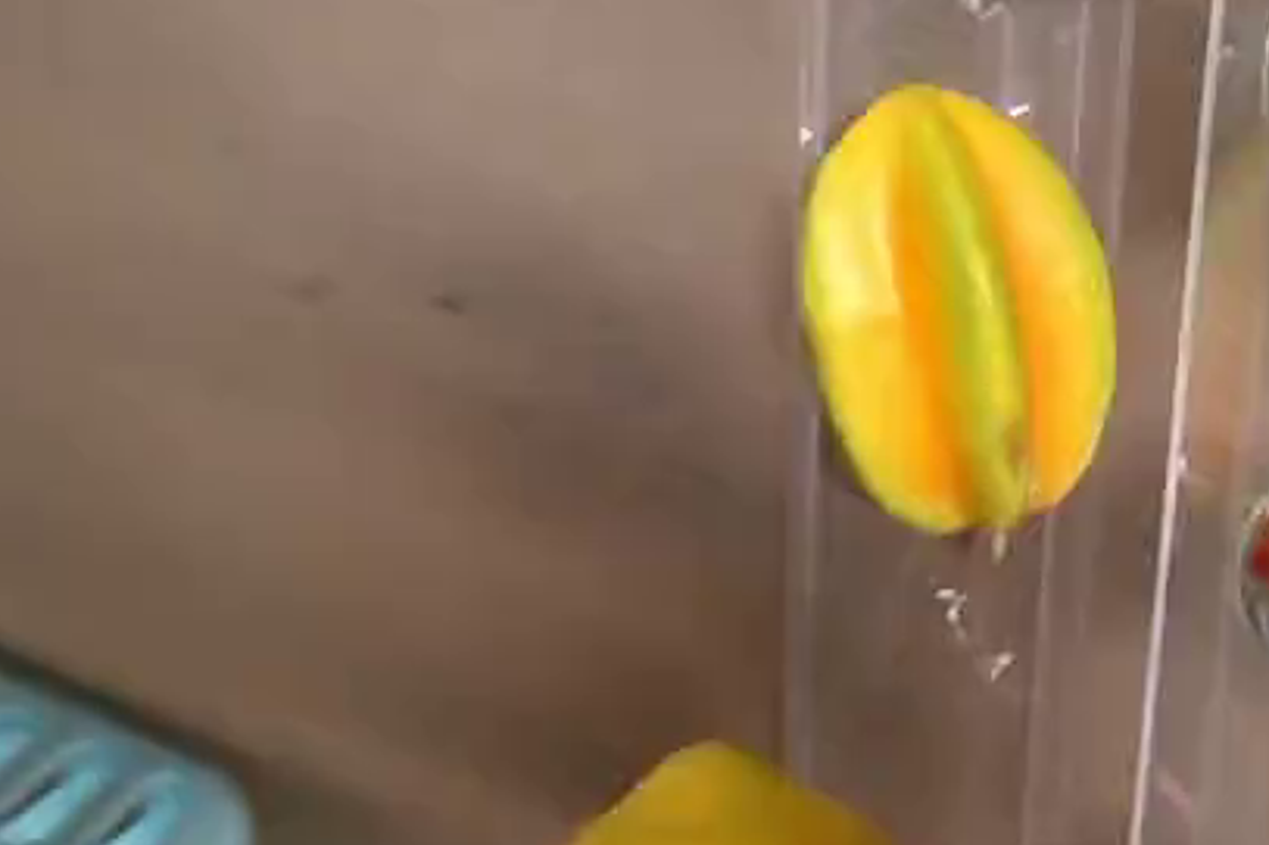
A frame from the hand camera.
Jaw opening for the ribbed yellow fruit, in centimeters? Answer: 7.1cm.
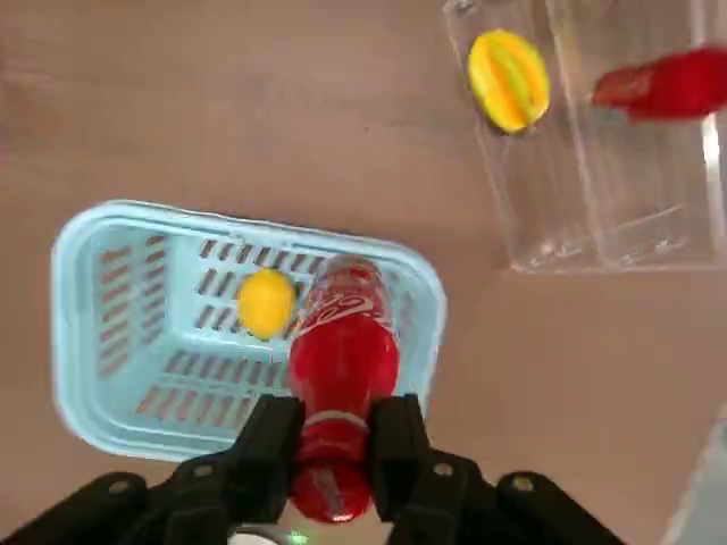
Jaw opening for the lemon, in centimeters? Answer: 6.6cm.
